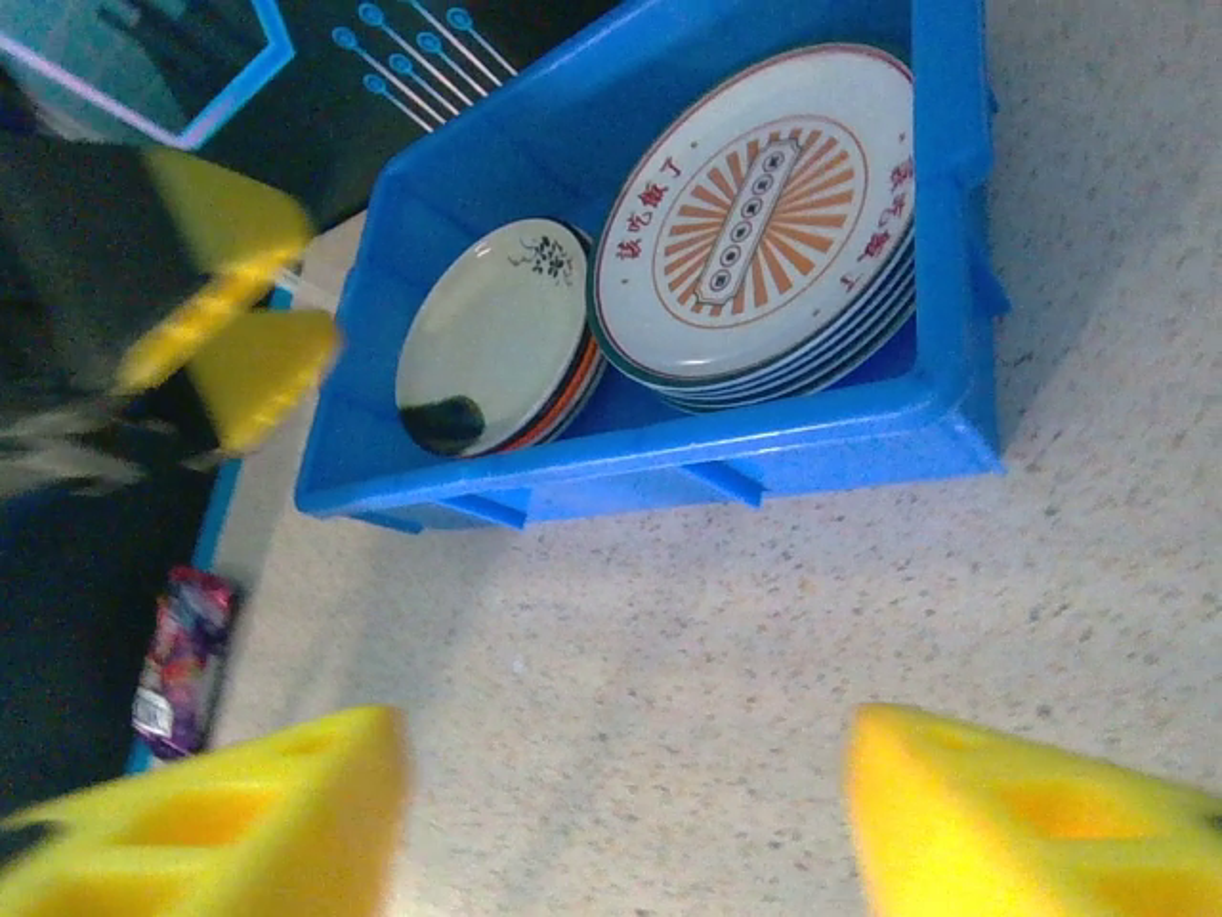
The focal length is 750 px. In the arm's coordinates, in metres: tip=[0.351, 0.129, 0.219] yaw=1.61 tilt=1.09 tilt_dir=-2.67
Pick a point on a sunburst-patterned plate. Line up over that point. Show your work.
Sunburst-patterned plate: at (755, 213)
Going straight down, the gripper lands at: (1030, 803)
Error right in the picture: about -0.049 m
Error up in the picture: about 0.251 m
Picture right, in the arm's axes = (cos(yaw), sin(yaw)) = (cos(1.61), sin(1.61)) = (-0.039, 0.999)
Picture up, in the arm's axes = (-sin(yaw), cos(yaw)) = (-0.999, -0.039)
Move = error right * picture right + error up * picture up = -0.049 * (-0.039, 0.999) + 0.251 * (-0.999, -0.039) = (-0.249, -0.059) m
Goal = tip + move = (0.351, 0.129) + (-0.249, -0.059) = (0.102, 0.070) m
Length of the move = sqrt((-0.249)^2 + (-0.059)^2) = 0.256 m
Lined up already (within 0.02 m)? 0.256 >= 0.02, so no
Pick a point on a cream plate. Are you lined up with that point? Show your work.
Cream plate: at (487, 335)
Going straight down, the gripper lands at: (1030, 803)
Error right in the picture: about -0.232 m
Error up in the picture: about 0.267 m
Picture right, in the arm's axes = (cos(yaw), sin(yaw)) = (cos(1.61), sin(1.61)) = (-0.039, 0.999)
Picture up, in the arm's axes = (-sin(yaw), cos(yaw)) = (-0.999, -0.039)
Move = error right * picture right + error up * picture up = -0.232 * (-0.039, 0.999) + 0.267 * (-0.999, -0.039) = (-0.258, -0.242) m
Goal = tip + move = (0.351, 0.129) + (-0.258, -0.242) = (0.093, -0.113) m
Length of the move = sqrt((-0.258)^2 + (-0.242)^2) = 0.354 m
Lined up (within 0.02 m)? 0.354 >= 0.02, so no
